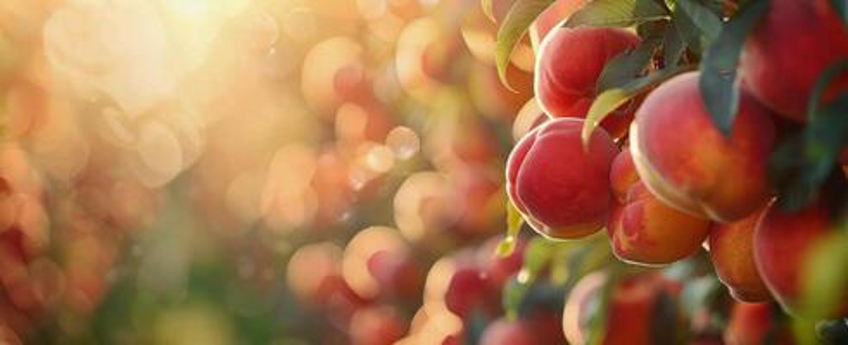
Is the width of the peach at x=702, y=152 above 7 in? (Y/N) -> N.
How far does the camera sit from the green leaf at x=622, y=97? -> 36.8 in.
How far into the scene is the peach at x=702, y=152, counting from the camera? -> 36.2 in.
